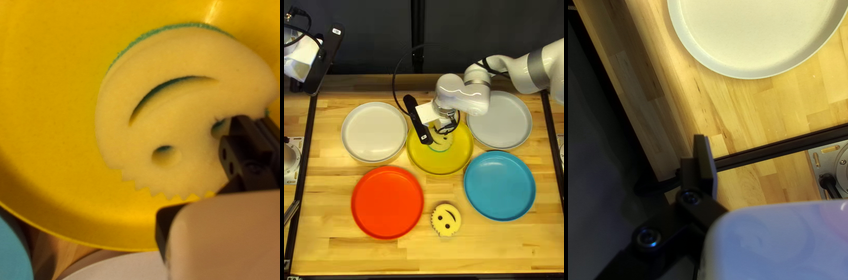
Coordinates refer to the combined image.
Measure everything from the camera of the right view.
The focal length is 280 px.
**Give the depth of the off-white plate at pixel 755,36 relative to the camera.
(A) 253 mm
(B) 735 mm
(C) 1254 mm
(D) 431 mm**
D

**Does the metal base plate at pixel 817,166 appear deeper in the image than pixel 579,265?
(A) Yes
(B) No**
A

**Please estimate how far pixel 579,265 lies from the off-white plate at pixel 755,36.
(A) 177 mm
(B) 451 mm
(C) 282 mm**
B

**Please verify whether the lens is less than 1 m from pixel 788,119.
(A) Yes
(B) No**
A

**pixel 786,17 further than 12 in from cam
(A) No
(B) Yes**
B

